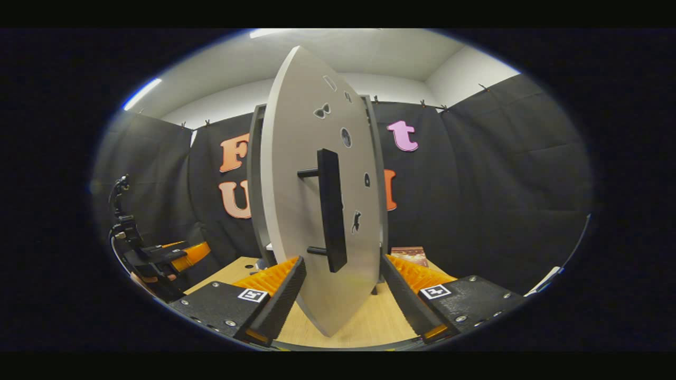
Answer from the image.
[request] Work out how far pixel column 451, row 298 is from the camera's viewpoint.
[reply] 5.3 centimeters
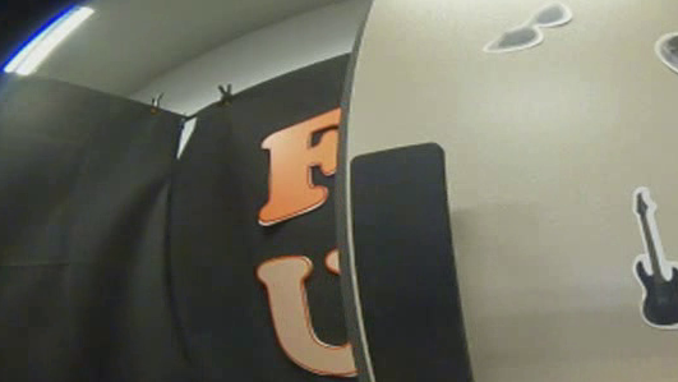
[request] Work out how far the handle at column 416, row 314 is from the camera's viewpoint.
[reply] 11.6 centimeters
